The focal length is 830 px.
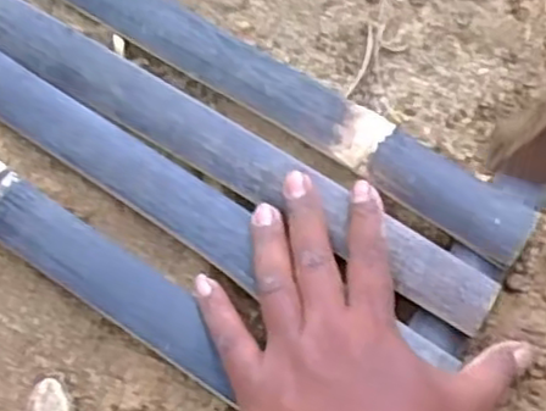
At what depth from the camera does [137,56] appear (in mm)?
499

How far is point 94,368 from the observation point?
45.9 centimetres

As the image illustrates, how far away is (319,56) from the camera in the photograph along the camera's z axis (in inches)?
19.90

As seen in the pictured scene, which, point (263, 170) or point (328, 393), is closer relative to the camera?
point (328, 393)

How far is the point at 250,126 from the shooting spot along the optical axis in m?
0.481

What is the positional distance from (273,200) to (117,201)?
0.293 feet

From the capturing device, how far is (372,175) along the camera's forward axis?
0.468 meters

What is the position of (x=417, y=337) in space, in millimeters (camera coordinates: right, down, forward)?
(77, 70, 448)

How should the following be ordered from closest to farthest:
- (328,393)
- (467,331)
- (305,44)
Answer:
(328,393), (467,331), (305,44)

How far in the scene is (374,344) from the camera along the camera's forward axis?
41.2 centimetres

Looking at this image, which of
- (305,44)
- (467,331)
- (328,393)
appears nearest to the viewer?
(328,393)

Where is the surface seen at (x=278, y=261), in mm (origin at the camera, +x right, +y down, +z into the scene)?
(3, 29, 439)

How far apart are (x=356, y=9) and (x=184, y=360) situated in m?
0.237

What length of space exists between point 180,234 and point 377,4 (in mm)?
190

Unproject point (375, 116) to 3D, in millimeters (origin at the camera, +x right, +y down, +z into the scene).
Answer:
(59, -51, 478)

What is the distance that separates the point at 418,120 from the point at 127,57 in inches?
7.03

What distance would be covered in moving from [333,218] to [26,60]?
20.6cm

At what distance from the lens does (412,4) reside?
1.693ft

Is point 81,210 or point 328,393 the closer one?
point 328,393

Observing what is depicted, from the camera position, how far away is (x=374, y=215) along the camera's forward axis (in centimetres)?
44.7

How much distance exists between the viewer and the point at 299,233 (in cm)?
44.7

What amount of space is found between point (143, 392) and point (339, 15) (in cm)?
25.2
